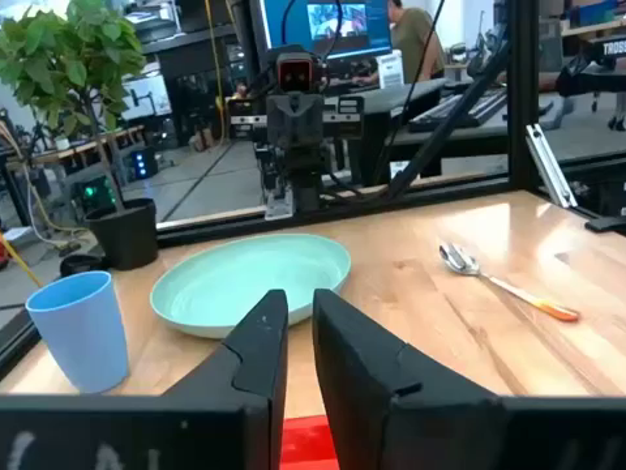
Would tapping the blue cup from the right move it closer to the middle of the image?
no

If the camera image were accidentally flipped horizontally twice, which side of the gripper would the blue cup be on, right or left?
left

